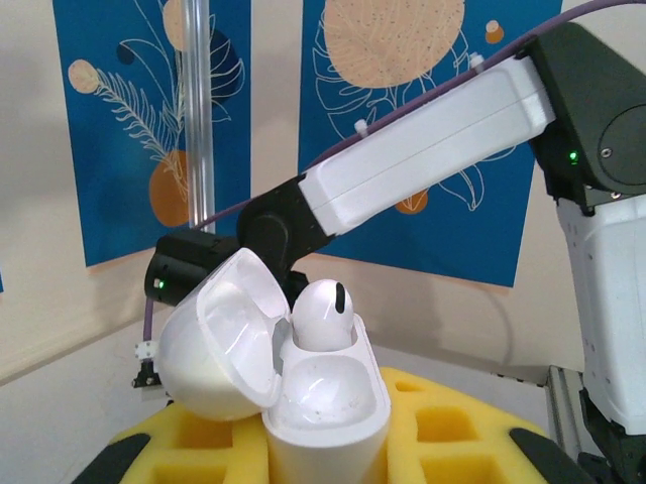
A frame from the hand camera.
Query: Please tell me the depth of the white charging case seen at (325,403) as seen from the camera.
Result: 6.6 centimetres.
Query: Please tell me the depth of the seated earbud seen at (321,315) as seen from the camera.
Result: 8.7 centimetres.
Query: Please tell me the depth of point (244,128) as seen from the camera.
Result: 82.1 centimetres.
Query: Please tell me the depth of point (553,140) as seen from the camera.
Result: 29.0 centimetres.
